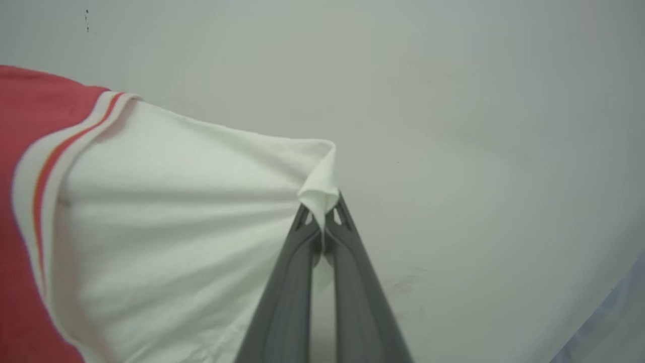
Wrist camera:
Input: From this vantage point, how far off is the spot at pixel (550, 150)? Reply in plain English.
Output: Along the camera's viewing axis, the spot at pixel (550, 150) is 438 millimeters out.
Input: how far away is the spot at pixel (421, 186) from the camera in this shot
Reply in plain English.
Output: The estimated depth of the spot at pixel (421, 186) from the camera is 466 millimeters.
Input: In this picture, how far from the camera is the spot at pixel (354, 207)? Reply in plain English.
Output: The photo places the spot at pixel (354, 207) at a depth of 476 millimeters.
